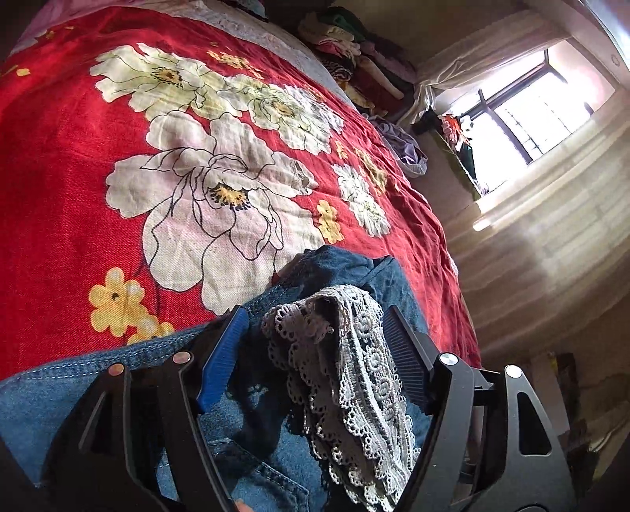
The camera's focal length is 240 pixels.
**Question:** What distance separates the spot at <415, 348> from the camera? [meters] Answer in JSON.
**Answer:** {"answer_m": 0.076}

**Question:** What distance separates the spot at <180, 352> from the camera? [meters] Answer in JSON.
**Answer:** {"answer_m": 0.068}

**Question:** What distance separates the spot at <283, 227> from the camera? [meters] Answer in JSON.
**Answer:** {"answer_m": 0.167}

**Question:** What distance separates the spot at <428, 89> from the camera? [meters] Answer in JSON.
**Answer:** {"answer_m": 1.483}

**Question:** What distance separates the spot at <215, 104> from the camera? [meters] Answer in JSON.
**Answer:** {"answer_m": 0.175}

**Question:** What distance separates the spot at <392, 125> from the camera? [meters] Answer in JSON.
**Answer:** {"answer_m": 1.552}

